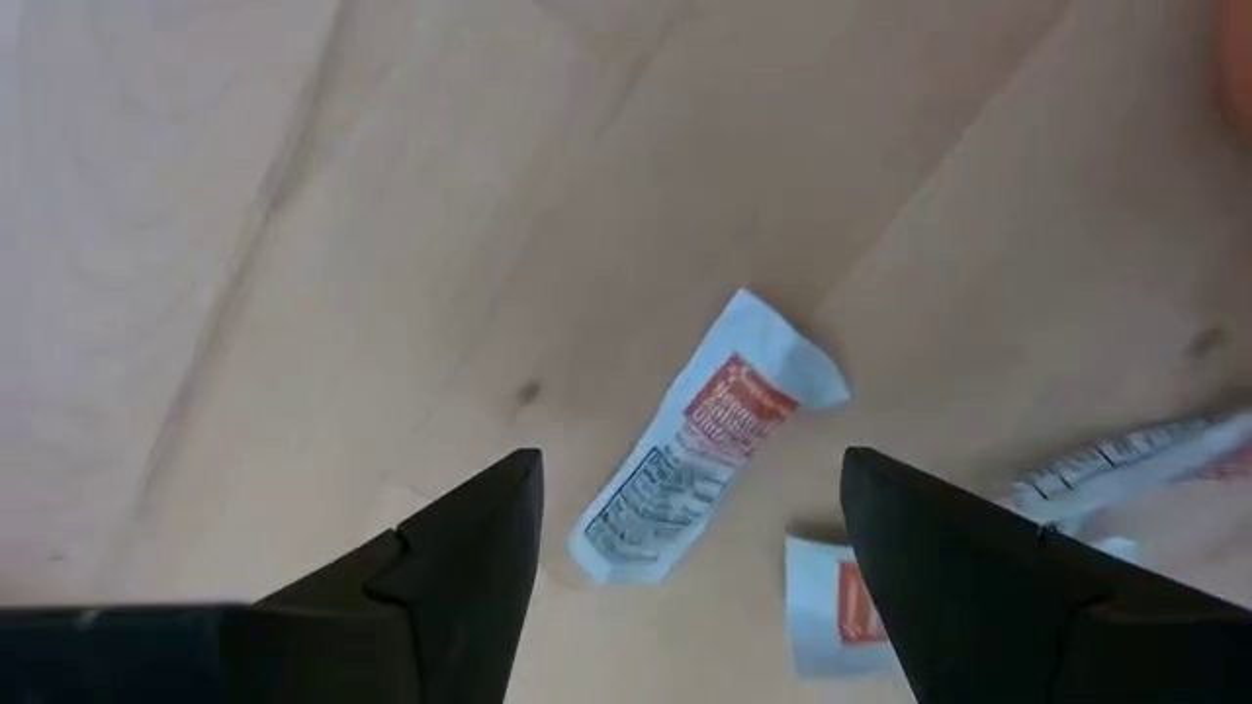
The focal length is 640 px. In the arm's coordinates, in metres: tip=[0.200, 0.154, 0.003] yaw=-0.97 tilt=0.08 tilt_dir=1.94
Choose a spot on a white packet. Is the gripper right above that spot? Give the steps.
White packet: pixel (703, 470)
Going straight down, the gripper lands at: (689, 429)
Gap right in the image ~ 0.002 m
Gap up in the image ~ -0.009 m
Image right, in the arm's axes = (cos(yaw), sin(yaw)) = (cos(-0.97), sin(-0.97)) = (0.565, -0.825)
Image up, in the arm's axes = (-sin(yaw), cos(yaw)) = (0.825, 0.565)
Move = gap right * image right + gap up * image up = 0.002 * (0.565, -0.825) + (-0.009) * (0.825, 0.565) = (-0.006, -0.007) m
Target = tip + move = (0.200, 0.154) + (-0.006, -0.007) = (0.194, 0.147) m
Distance to move = sqrt((-0.006)**2 + (-0.007)**2) = 0.009 m
Lined up (within 0.02 m)? 0.009 < 0.02, so yes
